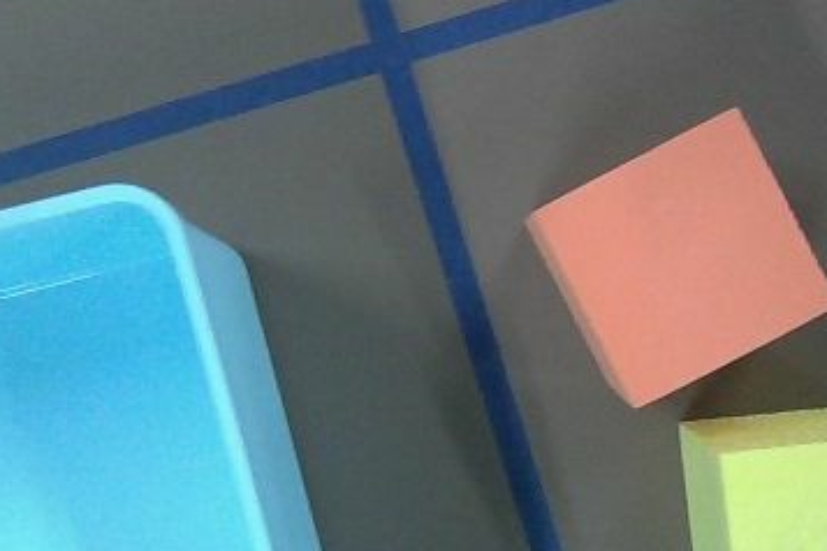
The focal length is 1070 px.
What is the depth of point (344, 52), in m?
0.347
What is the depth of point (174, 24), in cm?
34.6
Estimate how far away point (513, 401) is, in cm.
35.2
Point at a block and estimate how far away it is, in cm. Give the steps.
Pixel: (677, 255)
Edges: (575, 315), (787, 206)
Size in pixels = √((787 - 575)² + (315 - 206)²) = 238 px
Physical size ≈ 6.5 cm
Distance = focal length × physical size / size in pixels = 1070 × 6.5 / 238 = 29.2 cm
